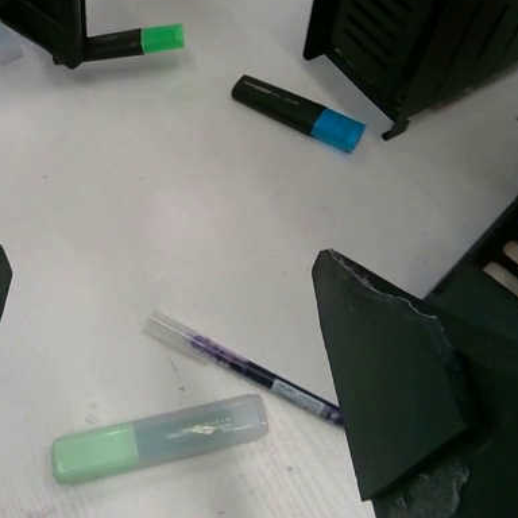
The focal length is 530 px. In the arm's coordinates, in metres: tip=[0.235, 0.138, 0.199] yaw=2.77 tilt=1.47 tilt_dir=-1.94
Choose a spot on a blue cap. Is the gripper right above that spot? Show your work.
Blue cap: pixel (337, 130)
Spot straight below the gripper: (177, 408)
Error right in the picture ≈ 0.116 m
Error up in the picture ≈ 0.191 m
Picture right, in the arm's axes = (cos(yaw), sin(yaw)) = (cos(2.77), sin(2.77)) = (-0.932, 0.363)
Picture up, in the arm's axes = (-sin(yaw), cos(yaw)) = (-0.363, -0.932)
Move = error right * picture right + error up * picture up = 0.116 * (-0.932, 0.363) + 0.191 * (-0.363, -0.932) = (-0.177, -0.136) m
Goal = tip + move = (0.235, 0.138) + (-0.177, -0.136) = (0.058, 0.002) m
Length of the move = sqrt((-0.177)^2 + (-0.136)^2) = 0.223 m
Lined up (within 0.02 m)? 0.223 >= 0.02, so no
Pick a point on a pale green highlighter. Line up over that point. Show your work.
Pale green highlighter: pixel (159, 437)
Spot straight below the gripper: (177, 408)
Error right in the picture ≈ -0.009 m
Error up in the picture ≈ -0.018 m
Picture right, in the arm's axes = (cos(yaw), sin(yaw)) = (cos(2.77), sin(2.77)) = (-0.932, 0.363)
Picture up, in the arm's axes = (-sin(yaw), cos(yaw)) = (-0.363, -0.932)
Move = error right * picture right + error up * picture up = -0.009 * (-0.932, 0.363) + (-0.018) * (-0.363, -0.932) = (0.015, 0.014) m
Goal = tip + move = (0.235, 0.138) + (0.015, 0.014) = (0.250, 0.152) m
Length of the move = sqrt(0.015^2 + 0.014^2) = 0.021 m
Lined up to begin with (within 0.02 m)? 0.021 >= 0.02, so no
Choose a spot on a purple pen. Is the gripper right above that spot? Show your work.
Purple pen: pixel (243, 367)
Spot straight below the gripper: (177, 408)
Error right in the picture ≈ 0.038 m
Error up in the picture ≈ 0.022 m
Picture right, in the arm's axes = (cos(yaw), sin(yaw)) = (cos(2.77), sin(2.77)) = (-0.932, 0.363)
Picture up, in the arm's axes = (-sin(yaw), cos(yaw)) = (-0.363, -0.932)
Move = error right * picture right + error up * picture up = 0.038 * (-0.932, 0.363) + 0.022 * (-0.363, -0.932) = (-0.043, -0.007) m
Goal = tip + move = (0.235, 0.138) + (-0.043, -0.007) = (0.192, 0.131) m
Length of the move = sqrt((-0.043)^2 + (-0.007)^2) = 0.044 m
Lined up (within 0.02 m)? 0.044 >= 0.02, so no
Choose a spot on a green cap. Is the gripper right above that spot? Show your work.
Green cap: pixel (166, 37)
Spot straight below the gripper: (177, 408)
Error right in the picture ≈ -0.010 m
Error up in the picture ≈ 0.261 m
Picture right, in the arm's axes = (cos(yaw), sin(yaw)) = (cos(2.77), sin(2.77)) = (-0.932, 0.363)
Picture up, in the arm's axes = (-sin(yaw), cos(yaw)) = (-0.363, -0.932)
Move = error right * picture right + error up * picture up = -0.010 * (-0.932, 0.363) + 0.261 * (-0.363, -0.932) = (-0.085, -0.247) m
Goal = tip + move = (0.235, 0.138) + (-0.085, -0.247) = (0.150, -0.109) m
Length of the move = sqrt((-0.085)^2 + (-0.247)^2) = 0.261 m
Lined up (within 0.02 m)? 0.261 >= 0.02, so no
